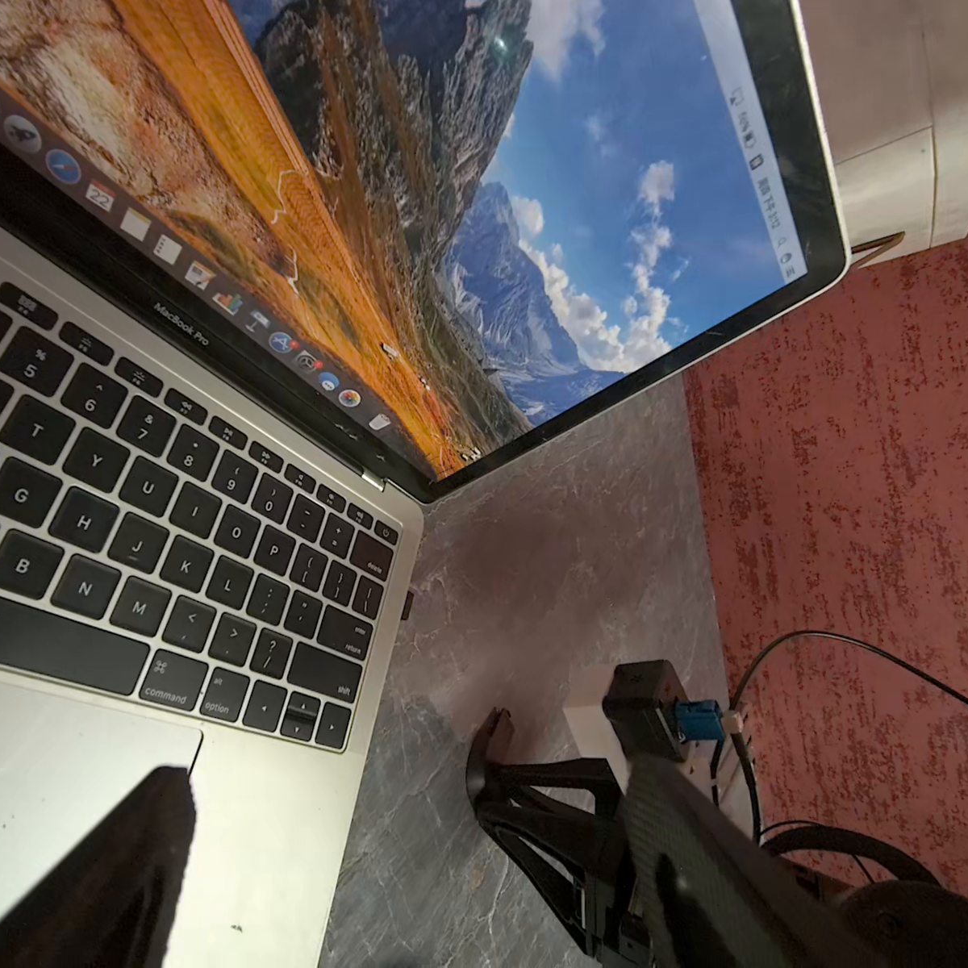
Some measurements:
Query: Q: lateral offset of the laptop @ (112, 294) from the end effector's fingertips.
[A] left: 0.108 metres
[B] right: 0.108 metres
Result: A
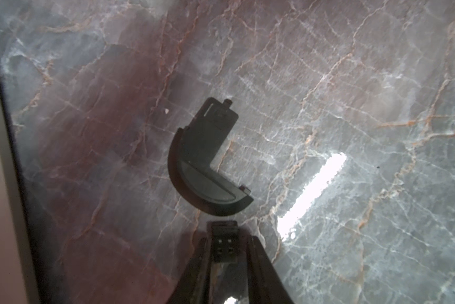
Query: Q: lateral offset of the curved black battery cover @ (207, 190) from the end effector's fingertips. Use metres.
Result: left: 0.011 metres
